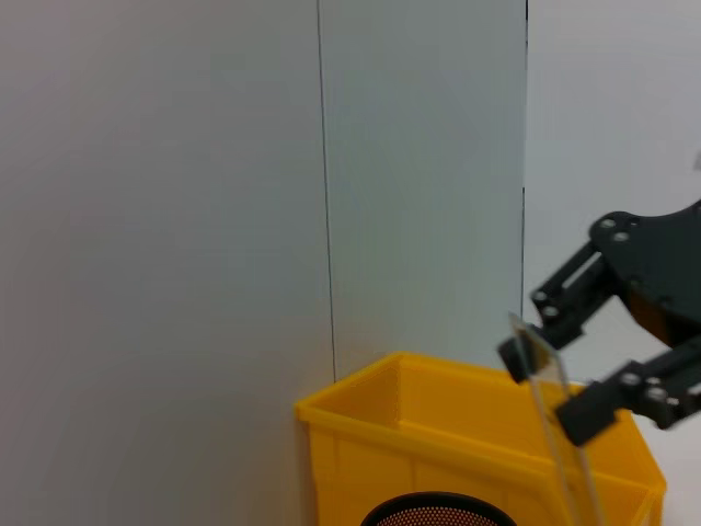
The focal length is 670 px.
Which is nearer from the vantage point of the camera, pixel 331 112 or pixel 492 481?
pixel 492 481

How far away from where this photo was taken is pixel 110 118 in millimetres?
325

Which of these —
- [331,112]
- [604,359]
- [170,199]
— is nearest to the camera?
[170,199]

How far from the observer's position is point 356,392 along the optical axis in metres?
0.513

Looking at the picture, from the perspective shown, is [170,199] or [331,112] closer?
[170,199]

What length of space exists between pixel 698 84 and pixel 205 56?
0.544 m

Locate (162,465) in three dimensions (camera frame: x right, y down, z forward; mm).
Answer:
(-100, 111, 373)

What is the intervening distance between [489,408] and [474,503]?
16.5 centimetres

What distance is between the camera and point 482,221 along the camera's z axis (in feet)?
2.343

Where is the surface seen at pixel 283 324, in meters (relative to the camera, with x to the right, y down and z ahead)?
(-0.040, 0.040, 0.449)

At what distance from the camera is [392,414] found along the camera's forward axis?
56.1 centimetres

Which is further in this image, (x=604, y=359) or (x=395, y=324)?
(x=604, y=359)

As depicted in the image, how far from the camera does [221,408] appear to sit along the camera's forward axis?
40.8cm

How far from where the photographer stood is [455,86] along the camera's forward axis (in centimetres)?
62.8

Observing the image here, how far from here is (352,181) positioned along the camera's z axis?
1.649 ft

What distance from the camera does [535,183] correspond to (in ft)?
2.613

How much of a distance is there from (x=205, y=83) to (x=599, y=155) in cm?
52.5

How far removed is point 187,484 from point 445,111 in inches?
15.64

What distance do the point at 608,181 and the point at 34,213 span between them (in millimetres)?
632

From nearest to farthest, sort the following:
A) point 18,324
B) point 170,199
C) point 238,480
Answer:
1. point 18,324
2. point 170,199
3. point 238,480

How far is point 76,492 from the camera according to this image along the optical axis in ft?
1.079

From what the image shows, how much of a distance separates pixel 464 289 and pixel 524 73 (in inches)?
10.46

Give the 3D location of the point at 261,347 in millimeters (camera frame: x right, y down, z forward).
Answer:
(-53, 54, 433)
